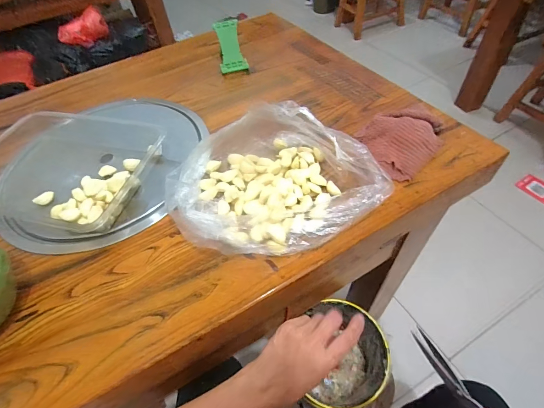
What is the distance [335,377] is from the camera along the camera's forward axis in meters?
0.86

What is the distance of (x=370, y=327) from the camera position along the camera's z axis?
2.601 feet

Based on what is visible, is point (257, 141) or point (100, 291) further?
point (257, 141)

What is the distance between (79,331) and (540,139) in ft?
6.53

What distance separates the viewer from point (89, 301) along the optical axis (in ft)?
1.35

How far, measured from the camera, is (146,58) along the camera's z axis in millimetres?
830

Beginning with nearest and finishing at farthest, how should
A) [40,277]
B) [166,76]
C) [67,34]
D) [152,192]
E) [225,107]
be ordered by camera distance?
[40,277] < [152,192] < [225,107] < [166,76] < [67,34]

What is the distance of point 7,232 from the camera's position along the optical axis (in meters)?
0.51

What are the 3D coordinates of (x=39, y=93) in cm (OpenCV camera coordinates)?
(-56.9, -27.1, 75.2)

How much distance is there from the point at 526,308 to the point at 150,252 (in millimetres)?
1621

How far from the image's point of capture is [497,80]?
5.272 ft

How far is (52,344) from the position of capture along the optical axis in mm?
377

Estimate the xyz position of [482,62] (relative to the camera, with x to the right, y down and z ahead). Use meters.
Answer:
(1.065, -0.719, 1.557)

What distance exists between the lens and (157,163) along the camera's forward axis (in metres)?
0.57

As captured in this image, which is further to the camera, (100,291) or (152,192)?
(152,192)

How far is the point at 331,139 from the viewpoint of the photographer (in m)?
0.45

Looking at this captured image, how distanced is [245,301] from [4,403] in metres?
0.28

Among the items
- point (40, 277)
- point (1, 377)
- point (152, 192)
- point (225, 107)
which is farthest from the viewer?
point (225, 107)

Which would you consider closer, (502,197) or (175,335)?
(175,335)

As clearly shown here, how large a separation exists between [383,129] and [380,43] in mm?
1941

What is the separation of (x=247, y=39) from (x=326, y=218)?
24.31 inches

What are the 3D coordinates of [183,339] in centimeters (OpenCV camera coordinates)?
(-10.7, 16.4, 37.1)

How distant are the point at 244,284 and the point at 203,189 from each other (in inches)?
7.12
